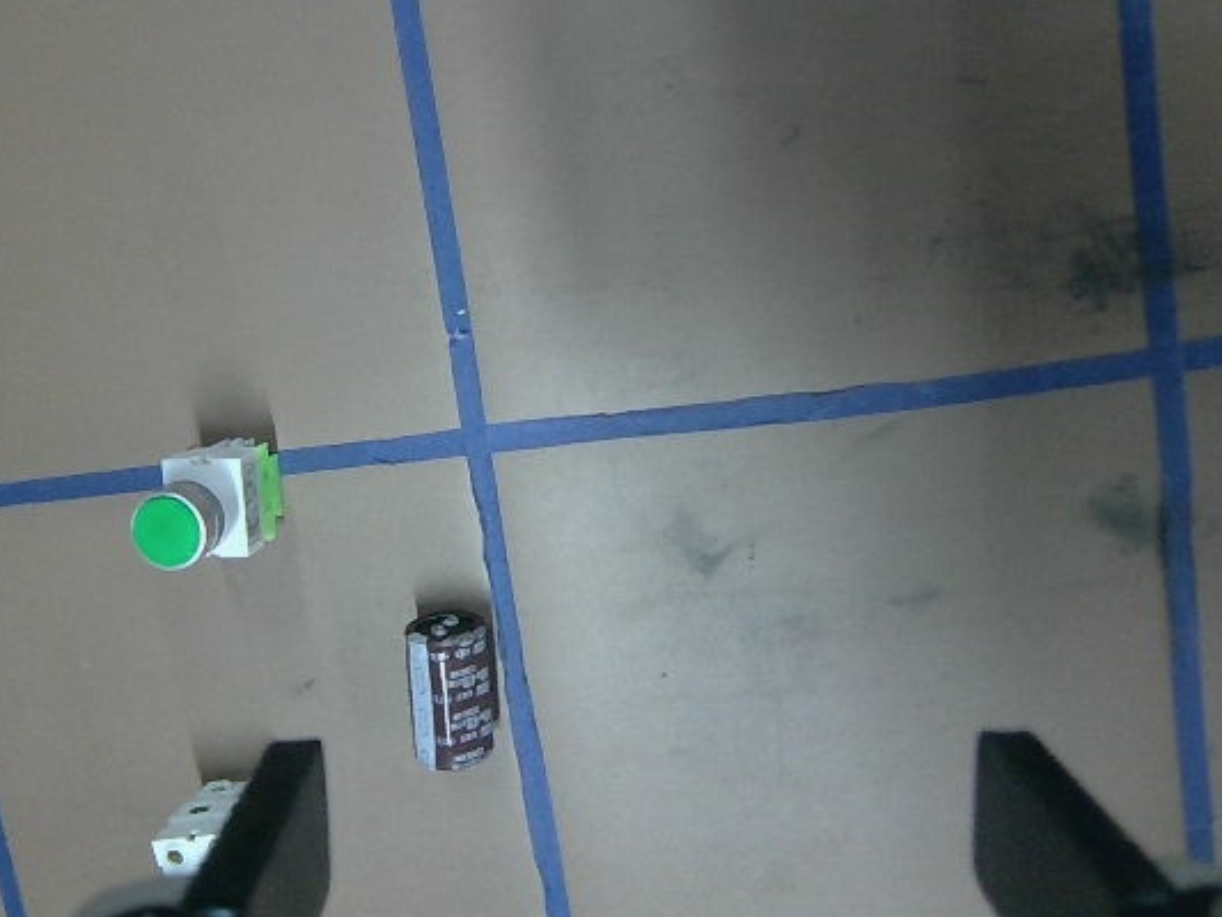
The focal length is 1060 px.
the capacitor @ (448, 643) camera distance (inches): 15.0
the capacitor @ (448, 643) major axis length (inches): 2.2
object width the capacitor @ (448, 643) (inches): 1.2
